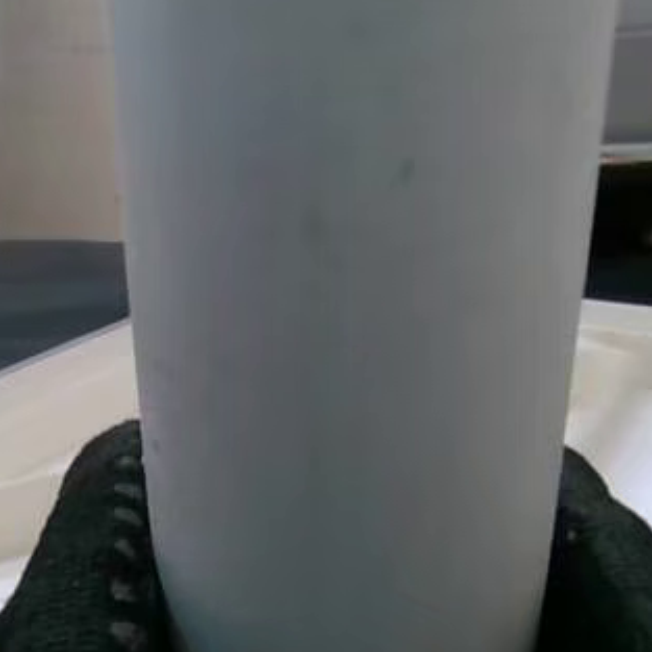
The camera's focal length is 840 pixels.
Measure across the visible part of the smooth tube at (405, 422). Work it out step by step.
True size ≈ 3.2 cm
Endpoints: (144, 422), (563, 422)
Apparent size = 563 - 144 = 419 px
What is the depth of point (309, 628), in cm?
6.2
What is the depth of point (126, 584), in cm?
6.5
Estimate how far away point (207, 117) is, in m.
0.055
